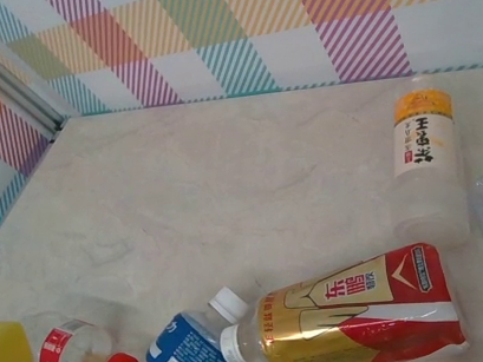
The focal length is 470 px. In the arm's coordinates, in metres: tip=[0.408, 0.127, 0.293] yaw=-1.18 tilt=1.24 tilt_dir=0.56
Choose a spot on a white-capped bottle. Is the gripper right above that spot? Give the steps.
White-capped bottle: pixel (426, 196)
Where the gripper would land: below the picture
Offset right in the picture ≈ 0.034 m
Offset up in the picture ≈ 0.183 m
Picture right, in the arm's axes = (cos(yaw), sin(yaw)) = (cos(-1.18), sin(-1.18)) = (0.381, -0.925)
Picture up, in the arm's axes = (-sin(yaw), cos(yaw)) = (0.925, 0.381)
Move = offset right × picture right + offset up × picture up = 0.034 × (0.381, -0.925) + 0.183 × (0.925, 0.381) = (0.182, 0.038) m
New position = tip + move = (0.408, 0.127) + (0.182, 0.038) = (0.590, 0.165) m
Length of the move = √(0.182² + 0.038²) = 0.186 m
Lined up (within 0.02 m)? 0.186 ≥ 0.02, so no
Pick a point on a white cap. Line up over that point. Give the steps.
White cap: pixel (227, 302)
Where the gripper would land: below the picture
Offset right in the picture ≈ -0.144 m
Offset up in the picture ≈ 0.142 m
Picture right, in the arm's axes = (cos(yaw), sin(yaw)) = (cos(-1.18), sin(-1.18)) = (0.381, -0.925)
Picture up, in the arm's axes = (-sin(yaw), cos(yaw)) = (0.925, 0.381)
Move = offset right × picture right + offset up × picture up = -0.144 × (0.381, -0.925) + 0.142 × (0.925, 0.381) = (0.076, 0.187) m
New position = tip + move = (0.408, 0.127) + (0.076, 0.187) = (0.484, 0.314) m
Length of the move = √(0.076² + 0.187²) = 0.202 m
Lined up before the move (within 0.02 m)? 0.202 ≥ 0.02, so no
